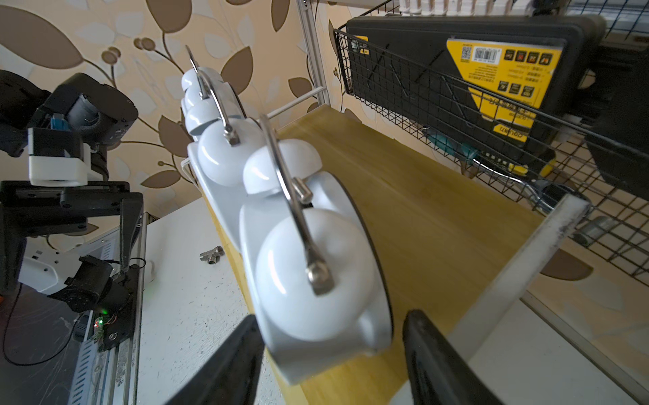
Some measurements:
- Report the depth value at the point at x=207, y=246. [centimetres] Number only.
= 65.8
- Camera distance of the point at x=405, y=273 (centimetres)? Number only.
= 15.8
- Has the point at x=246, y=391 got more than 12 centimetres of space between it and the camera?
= no
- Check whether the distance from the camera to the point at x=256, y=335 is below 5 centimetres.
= no
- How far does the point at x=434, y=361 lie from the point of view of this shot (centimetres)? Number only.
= 6.9
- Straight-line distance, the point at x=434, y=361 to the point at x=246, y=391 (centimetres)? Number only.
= 6.8
